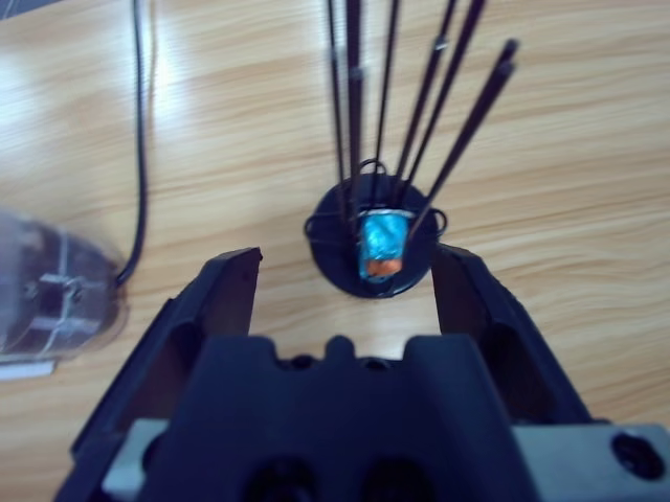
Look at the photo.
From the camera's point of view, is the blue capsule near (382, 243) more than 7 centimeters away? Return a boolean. true
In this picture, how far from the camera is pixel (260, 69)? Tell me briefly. Roughly 31.1 centimeters.
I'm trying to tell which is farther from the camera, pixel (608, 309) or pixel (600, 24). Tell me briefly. Farther: pixel (600, 24)
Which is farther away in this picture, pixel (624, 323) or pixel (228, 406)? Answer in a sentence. I think pixel (624, 323).
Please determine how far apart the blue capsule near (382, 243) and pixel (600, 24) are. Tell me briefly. Around 36.6 centimeters.
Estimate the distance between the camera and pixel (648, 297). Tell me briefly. 25.2 centimeters or so.
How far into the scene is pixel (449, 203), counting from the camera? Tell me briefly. 27.5 centimeters.
